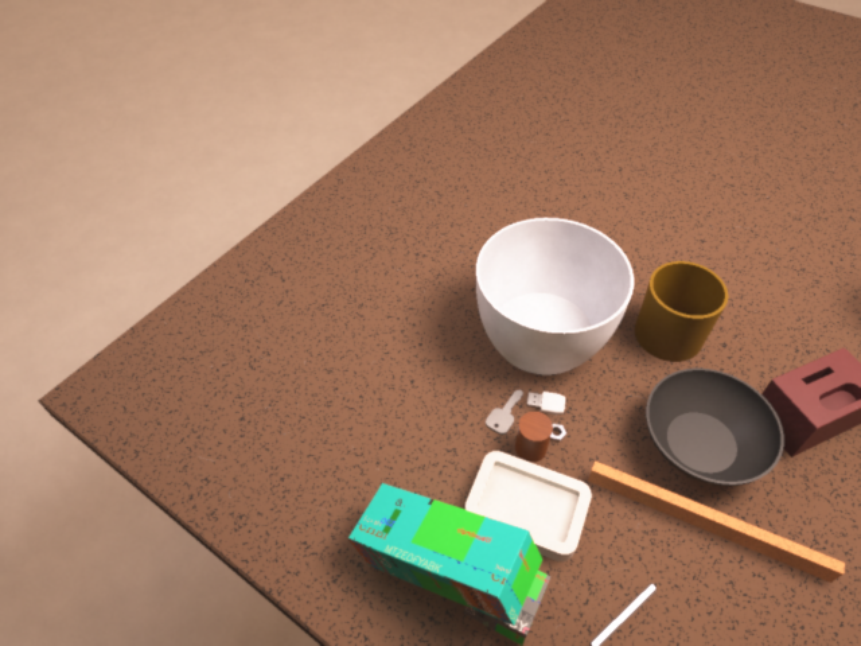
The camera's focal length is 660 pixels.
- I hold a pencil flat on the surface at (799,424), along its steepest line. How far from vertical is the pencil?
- 0°.
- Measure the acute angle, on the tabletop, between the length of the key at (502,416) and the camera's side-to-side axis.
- 56°.
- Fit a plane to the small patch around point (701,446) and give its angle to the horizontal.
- 0°.
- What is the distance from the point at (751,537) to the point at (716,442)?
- 0.083 m.
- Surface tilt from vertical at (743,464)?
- 46°.
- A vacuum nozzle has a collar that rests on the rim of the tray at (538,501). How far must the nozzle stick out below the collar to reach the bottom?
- 0.008 m.
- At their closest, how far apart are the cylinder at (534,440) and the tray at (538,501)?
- 0.008 m.
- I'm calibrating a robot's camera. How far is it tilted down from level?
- 51°.
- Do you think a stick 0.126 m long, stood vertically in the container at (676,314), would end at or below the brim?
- No.
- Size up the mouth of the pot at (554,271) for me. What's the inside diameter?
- 0.125 m.
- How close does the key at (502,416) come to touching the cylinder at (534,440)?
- 0.010 m.
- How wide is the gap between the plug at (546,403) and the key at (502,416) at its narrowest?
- 0.005 m.
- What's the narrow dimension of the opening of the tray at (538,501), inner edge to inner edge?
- 0.043 m.
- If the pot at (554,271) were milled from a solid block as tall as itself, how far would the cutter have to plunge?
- 0.080 m.
